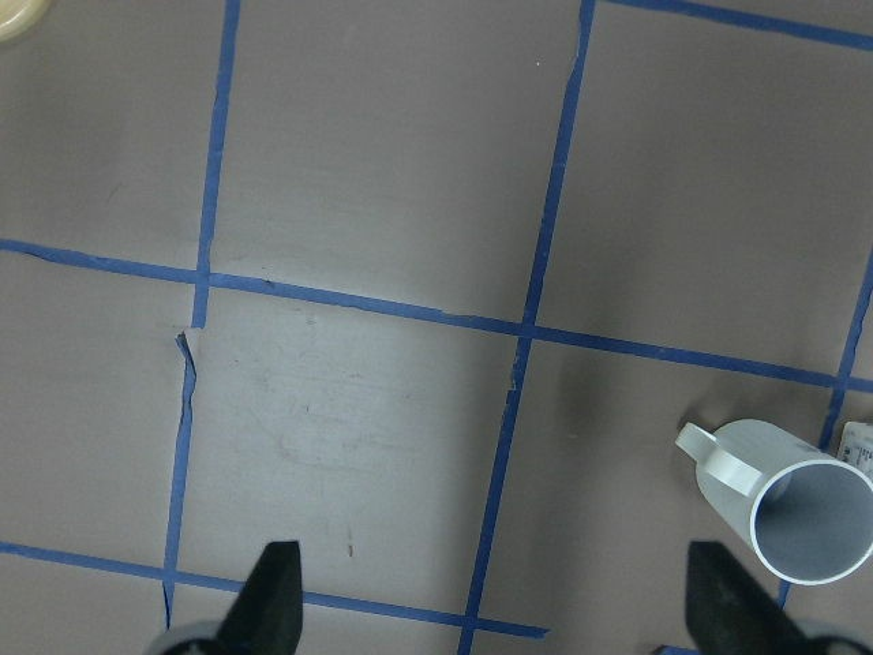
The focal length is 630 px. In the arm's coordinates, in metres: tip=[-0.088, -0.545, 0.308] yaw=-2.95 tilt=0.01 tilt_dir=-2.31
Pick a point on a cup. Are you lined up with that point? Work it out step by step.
Cup: at (795, 504)
Where the gripper would land: (456, 362)
Error right in the image ≈ 0.245 m
Error up in the image ≈ -0.106 m
Image right, in the arm's axes = (cos(yaw), sin(yaw)) = (cos(-2.95), sin(-2.95)) = (-0.982, -0.190)
Image up, in the arm's axes = (-sin(yaw), cos(yaw)) = (0.190, -0.982)
Move = error right * image right + error up * image up = 0.245 * (-0.982, -0.190) + (-0.106) * (0.190, -0.982) = (-0.261, 0.058) m
Target = tip + move = (-0.088, -0.545) + (-0.261, 0.058) = (-0.349, -0.487) m
Distance to move = sqrt((-0.261)^2 + 0.058^2) = 0.267 m
Lined up (within 0.02 m)? 0.267 >= 0.02, so no
